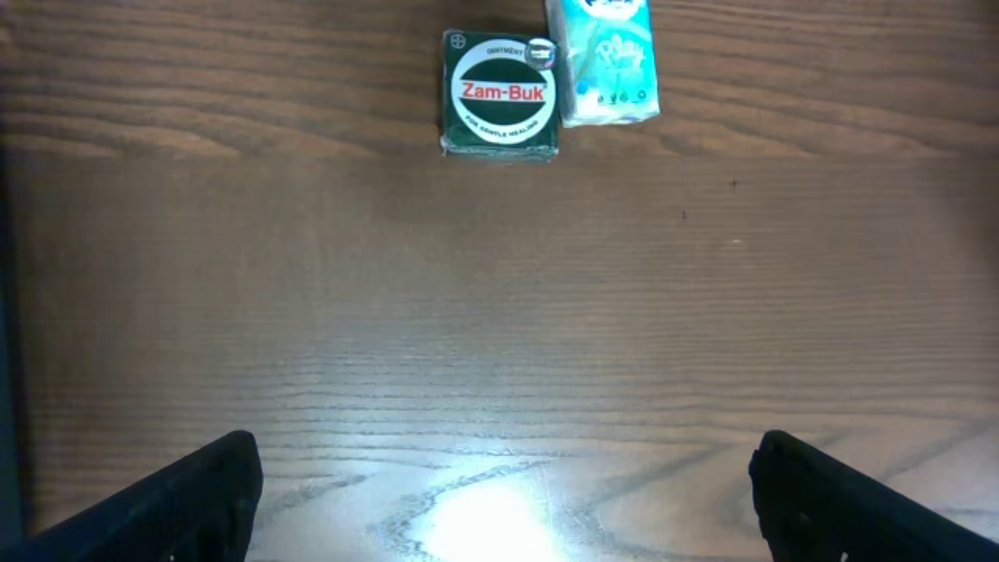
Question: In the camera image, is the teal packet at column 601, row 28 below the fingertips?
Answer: No.

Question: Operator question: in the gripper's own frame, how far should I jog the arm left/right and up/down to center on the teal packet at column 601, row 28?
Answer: 5 centimeters right / 8 centimeters up.

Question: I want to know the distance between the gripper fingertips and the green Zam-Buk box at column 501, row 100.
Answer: Approximately 22 centimeters.

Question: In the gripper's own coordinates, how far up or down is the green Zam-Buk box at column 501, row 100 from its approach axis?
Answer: 4 centimeters up.

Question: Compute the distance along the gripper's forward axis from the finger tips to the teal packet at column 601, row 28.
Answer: Approximately 23 centimeters.

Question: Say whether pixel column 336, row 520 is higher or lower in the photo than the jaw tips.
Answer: Lower.

